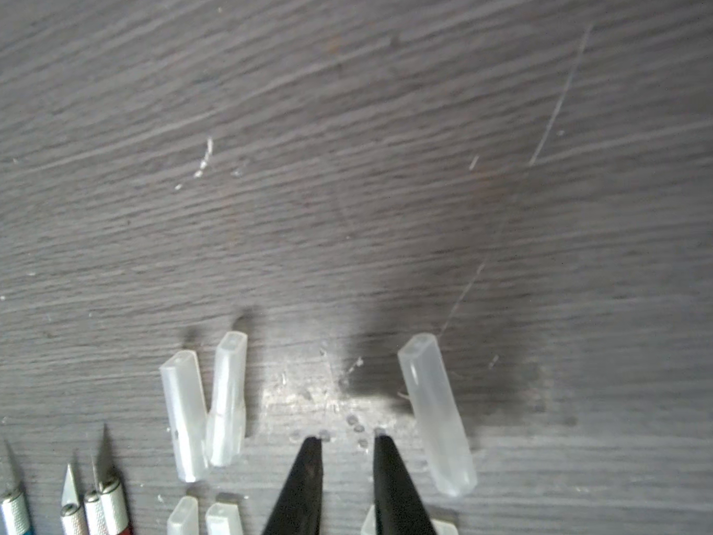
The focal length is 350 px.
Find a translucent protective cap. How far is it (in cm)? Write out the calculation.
Pixel: (181, 375)
Opposite edges: (177, 352), (198, 480)
Apparent size = sqrt((198 - 177)^2 + (480 - 352)^2) = 130 px
True size: about 4.7 cm
Depth = focal length * true size / apparent size = 350 * 4.7 / 130 = 12.7 cm
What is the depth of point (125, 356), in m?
0.133
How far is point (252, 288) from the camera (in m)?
0.111
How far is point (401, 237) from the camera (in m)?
0.095
